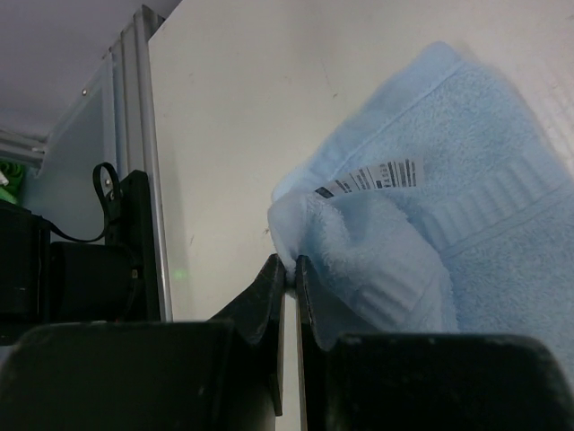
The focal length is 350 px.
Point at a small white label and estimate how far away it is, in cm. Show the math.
Position in the image: (399, 174)
Edge pixels: (329, 183), (423, 171)
Size in the image = sqrt((423 - 329)^2 + (183 - 171)^2) = 95 px
True size: about 4.5 cm
Depth = focal length * true size / size in the image = 350 * 4.5 / 95 = 16.6 cm
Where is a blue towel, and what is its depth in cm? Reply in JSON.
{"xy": [465, 250], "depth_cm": 14.9}
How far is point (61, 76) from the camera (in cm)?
45.0
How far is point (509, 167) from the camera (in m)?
0.145
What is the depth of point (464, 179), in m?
0.153
